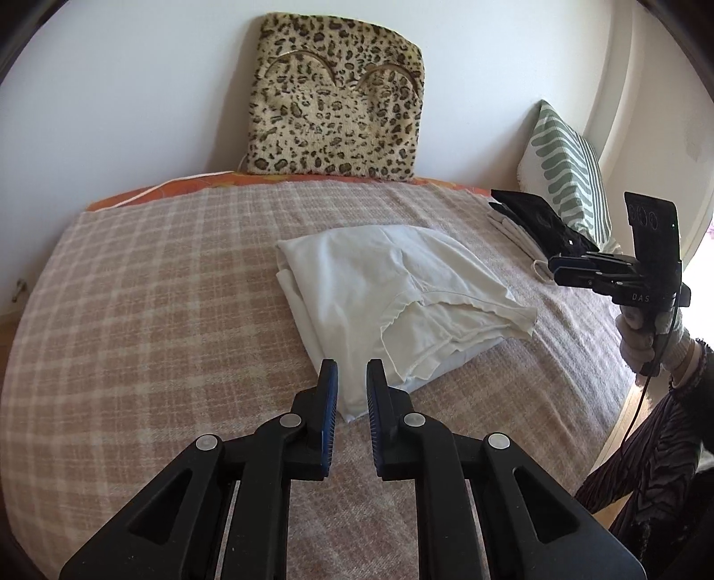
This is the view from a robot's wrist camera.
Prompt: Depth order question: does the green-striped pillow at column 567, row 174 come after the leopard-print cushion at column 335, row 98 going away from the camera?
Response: yep

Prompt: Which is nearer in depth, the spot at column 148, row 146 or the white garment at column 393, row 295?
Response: the white garment at column 393, row 295

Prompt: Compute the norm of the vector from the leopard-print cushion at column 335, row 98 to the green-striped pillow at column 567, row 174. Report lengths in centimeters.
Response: 78.3 cm

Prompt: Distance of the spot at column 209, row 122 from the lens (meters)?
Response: 0.418 m

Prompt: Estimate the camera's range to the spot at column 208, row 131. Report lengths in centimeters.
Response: 42.9 cm

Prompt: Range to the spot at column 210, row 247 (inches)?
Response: 11.2 in

